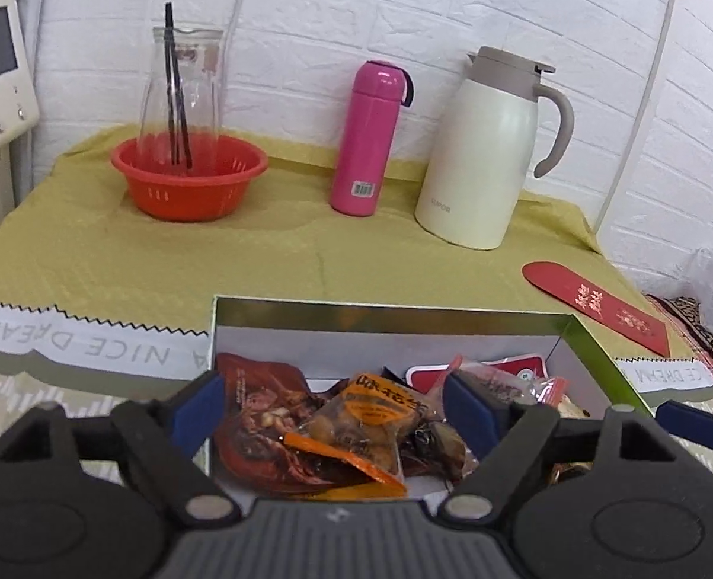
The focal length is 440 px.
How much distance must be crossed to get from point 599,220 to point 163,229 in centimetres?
71.3

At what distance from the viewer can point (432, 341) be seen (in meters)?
0.309

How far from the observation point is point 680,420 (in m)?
0.187

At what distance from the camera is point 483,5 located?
49.8cm

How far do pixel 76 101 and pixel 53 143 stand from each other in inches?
3.06

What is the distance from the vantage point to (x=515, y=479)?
0.067m

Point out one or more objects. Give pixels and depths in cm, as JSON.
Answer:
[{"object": "orange peanut packet", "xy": [368, 425], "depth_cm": 22.7}]

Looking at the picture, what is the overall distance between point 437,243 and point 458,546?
1.717 ft

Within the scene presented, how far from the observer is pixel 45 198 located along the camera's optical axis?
42.5 cm

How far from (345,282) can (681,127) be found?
72.1 centimetres

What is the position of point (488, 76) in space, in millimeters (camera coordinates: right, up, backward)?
(163, 256, -476)

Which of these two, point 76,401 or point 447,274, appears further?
point 447,274

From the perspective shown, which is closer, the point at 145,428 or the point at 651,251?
the point at 145,428

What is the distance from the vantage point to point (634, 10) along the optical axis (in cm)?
50.3

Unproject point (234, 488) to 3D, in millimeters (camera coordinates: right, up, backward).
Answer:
(-58, -96, -192)

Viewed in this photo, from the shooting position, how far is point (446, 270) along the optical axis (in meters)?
0.500

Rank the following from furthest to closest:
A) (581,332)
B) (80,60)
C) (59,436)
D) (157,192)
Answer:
(80,60)
(157,192)
(581,332)
(59,436)

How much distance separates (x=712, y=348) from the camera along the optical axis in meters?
0.656
